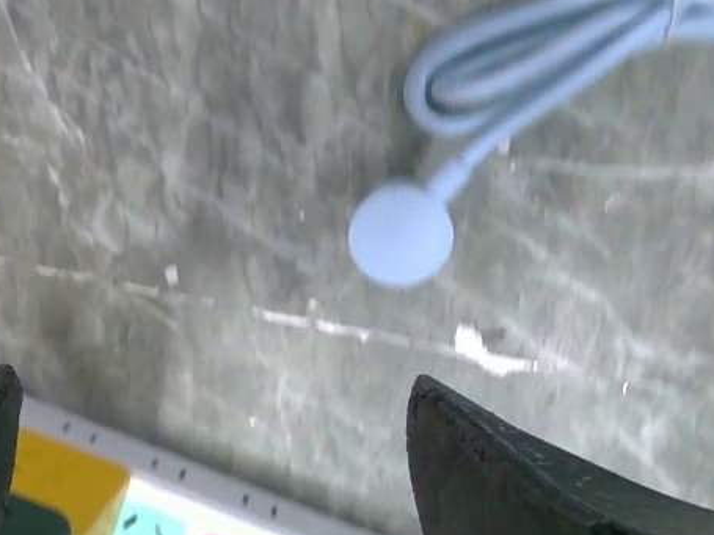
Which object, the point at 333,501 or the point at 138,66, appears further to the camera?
the point at 333,501

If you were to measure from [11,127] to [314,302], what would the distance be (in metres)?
0.149

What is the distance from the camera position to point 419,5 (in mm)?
268

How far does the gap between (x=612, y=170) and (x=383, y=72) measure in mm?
94

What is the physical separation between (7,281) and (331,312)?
14.5 centimetres

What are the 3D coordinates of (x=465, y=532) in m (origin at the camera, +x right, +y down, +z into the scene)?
(0.017, 0.043, 0.111)

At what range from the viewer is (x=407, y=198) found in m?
0.241

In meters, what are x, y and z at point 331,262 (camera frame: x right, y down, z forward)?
(-0.011, -0.002, 0.282)

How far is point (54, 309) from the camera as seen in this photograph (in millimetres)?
284

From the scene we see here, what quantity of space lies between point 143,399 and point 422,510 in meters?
0.189

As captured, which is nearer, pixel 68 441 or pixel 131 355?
pixel 68 441

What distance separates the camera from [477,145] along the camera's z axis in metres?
0.238

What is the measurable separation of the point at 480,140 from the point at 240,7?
10.8 cm

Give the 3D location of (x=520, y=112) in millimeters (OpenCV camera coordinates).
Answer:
(52, -50, 236)

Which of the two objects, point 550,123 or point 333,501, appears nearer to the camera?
point 550,123

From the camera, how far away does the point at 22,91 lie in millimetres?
270

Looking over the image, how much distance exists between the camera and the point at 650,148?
277mm

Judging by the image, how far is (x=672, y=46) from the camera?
10.69 inches

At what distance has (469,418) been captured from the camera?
0.117 meters

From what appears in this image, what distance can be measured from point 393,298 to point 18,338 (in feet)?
0.551

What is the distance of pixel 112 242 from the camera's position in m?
0.280
